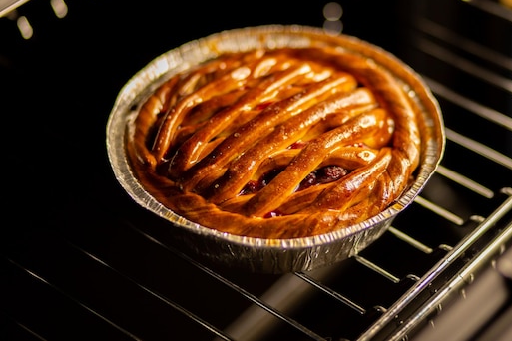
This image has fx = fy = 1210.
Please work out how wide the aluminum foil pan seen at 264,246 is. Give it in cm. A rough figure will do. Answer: about 21 centimetres
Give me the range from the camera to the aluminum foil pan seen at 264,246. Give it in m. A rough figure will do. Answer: about 0.74 metres
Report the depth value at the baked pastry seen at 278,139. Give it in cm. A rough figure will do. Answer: about 79 centimetres
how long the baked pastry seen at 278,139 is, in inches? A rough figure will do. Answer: about 8 inches
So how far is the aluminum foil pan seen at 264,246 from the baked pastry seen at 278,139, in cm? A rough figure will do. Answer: about 8 centimetres
